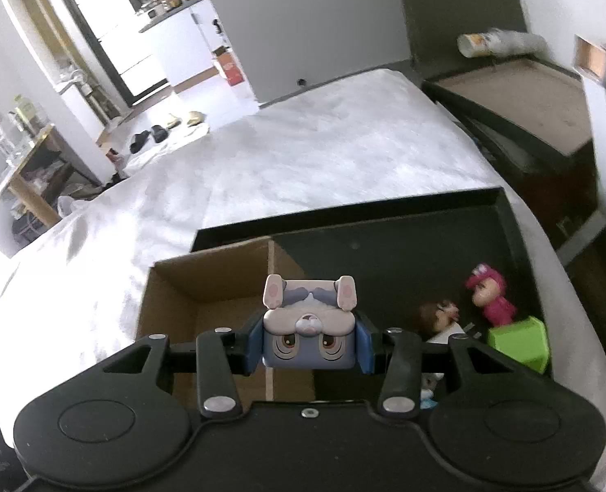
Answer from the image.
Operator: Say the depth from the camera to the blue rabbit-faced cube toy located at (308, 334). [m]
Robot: 0.113m
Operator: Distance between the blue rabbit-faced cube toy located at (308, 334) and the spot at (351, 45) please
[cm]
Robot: 157.9cm
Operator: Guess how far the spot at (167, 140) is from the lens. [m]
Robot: 1.681m
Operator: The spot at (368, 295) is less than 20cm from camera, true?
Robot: no
